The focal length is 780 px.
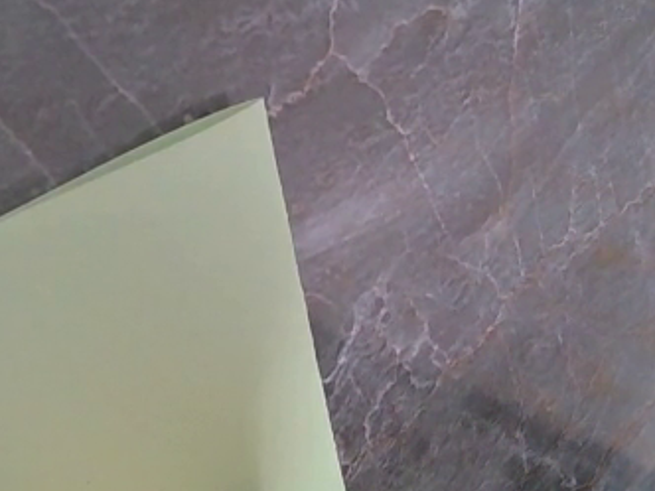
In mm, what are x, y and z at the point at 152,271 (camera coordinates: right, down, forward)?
(-16, 2, 71)

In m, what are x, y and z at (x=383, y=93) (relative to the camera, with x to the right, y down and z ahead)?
(0.006, -0.017, 0.091)

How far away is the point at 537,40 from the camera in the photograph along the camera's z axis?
4.33 inches

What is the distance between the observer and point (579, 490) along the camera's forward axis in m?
0.163

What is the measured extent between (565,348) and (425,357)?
0.136ft

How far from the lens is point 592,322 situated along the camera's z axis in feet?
0.480

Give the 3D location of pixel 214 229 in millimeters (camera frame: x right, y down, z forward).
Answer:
(-11, -1, 75)

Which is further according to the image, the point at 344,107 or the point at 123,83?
the point at 344,107

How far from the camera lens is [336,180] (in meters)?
0.088

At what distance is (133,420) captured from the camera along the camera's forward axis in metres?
0.072

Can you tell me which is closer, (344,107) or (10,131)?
(10,131)

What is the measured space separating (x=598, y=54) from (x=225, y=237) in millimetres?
74

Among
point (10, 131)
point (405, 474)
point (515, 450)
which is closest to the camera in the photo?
point (10, 131)

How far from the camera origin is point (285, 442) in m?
0.089

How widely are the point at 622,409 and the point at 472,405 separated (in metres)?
0.060

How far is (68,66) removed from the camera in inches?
2.44

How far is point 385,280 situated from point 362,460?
0.084ft

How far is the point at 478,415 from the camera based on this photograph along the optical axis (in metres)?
0.125

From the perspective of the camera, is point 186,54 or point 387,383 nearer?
point 186,54

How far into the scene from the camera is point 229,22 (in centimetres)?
7.3

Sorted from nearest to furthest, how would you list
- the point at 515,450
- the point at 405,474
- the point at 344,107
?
the point at 344,107
the point at 405,474
the point at 515,450

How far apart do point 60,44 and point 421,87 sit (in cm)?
4.7

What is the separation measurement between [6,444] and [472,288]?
2.78 inches
